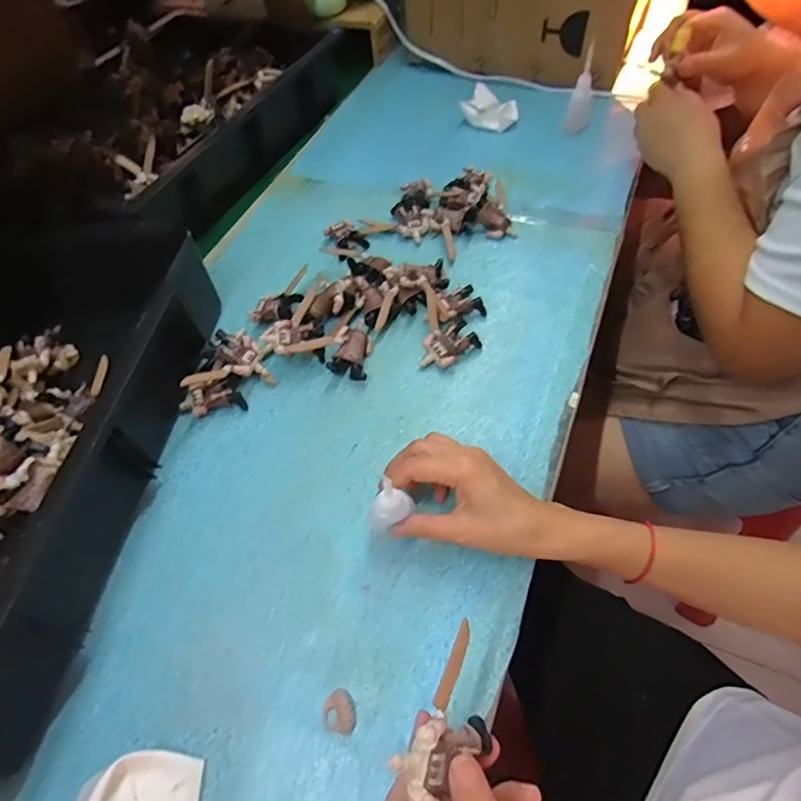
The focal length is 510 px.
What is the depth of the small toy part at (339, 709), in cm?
32.7
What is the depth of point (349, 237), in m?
0.565
